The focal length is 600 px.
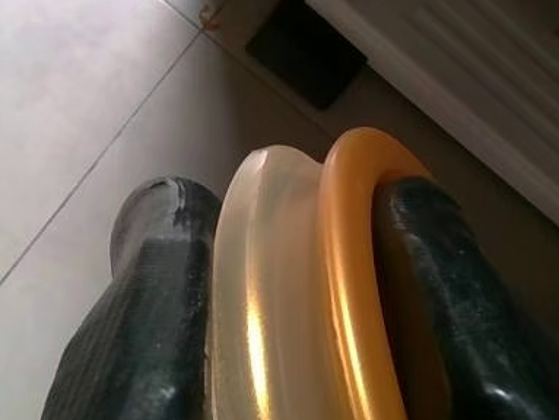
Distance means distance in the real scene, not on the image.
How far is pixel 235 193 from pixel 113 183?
1.911 ft

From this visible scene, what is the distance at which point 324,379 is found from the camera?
6.5 centimetres

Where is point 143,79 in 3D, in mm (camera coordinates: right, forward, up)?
(-149, 643, 143)

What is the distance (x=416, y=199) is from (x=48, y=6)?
64.0 centimetres

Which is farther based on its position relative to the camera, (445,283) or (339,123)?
(339,123)

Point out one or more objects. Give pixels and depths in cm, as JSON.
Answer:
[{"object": "orange lid", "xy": [359, 333], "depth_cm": 6.4}]

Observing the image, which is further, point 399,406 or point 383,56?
point 383,56

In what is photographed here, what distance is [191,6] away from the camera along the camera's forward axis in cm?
65.1

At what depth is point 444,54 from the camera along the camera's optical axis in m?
0.62

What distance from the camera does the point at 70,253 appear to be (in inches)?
24.92

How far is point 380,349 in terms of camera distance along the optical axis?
6.4cm

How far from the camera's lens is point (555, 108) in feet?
2.12

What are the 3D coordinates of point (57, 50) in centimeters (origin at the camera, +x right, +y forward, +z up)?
(-23.9, 62.3, 17.2)

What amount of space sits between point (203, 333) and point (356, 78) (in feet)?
2.13

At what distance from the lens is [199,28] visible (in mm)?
654

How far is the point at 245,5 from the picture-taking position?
2.176 feet

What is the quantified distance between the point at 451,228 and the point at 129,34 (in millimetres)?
625

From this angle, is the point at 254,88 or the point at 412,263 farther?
the point at 254,88
